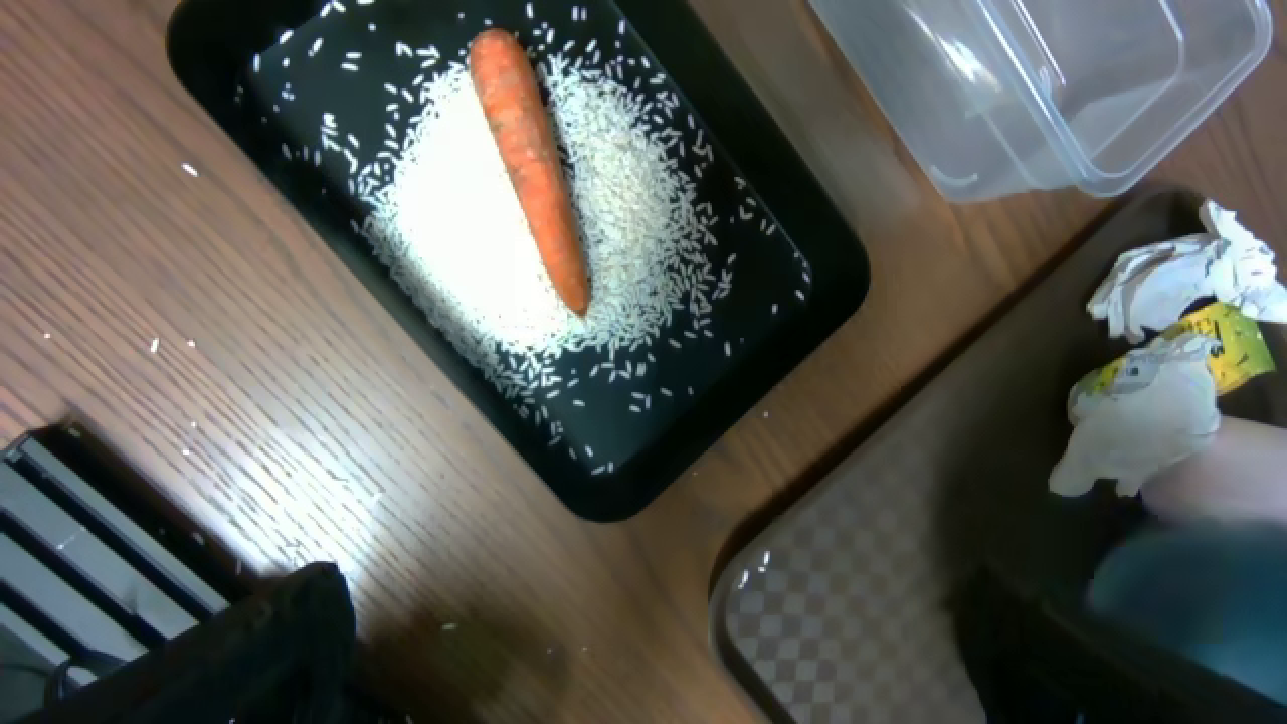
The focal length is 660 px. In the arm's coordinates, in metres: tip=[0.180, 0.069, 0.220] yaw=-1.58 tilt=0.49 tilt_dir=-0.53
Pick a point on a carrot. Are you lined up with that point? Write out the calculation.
Carrot: pixel (531, 163)
Going straight down, the gripper lands at: (523, 417)
Error right in the image ~ 0.002 m
Error up in the image ~ 0.115 m
Image right, in the arm's axes = (cos(yaw), sin(yaw)) = (cos(-1.58), sin(-1.58)) = (-0.009, -1.000)
Image up, in the arm's axes = (-sin(yaw), cos(yaw)) = (1.000, -0.009)
Move = error right * image right + error up * image up = 0.002 * (-0.009, -1.000) + 0.115 * (1.000, -0.009) = (0.115, -0.003) m
Target = tip + move = (0.180, 0.069) + (0.115, -0.003) = (0.295, 0.066) m
Distance to move = sqrt(0.115**2 + (-0.003)**2) = 0.115 m
Lined up (within 0.02 m)? 0.115 >= 0.02, so no
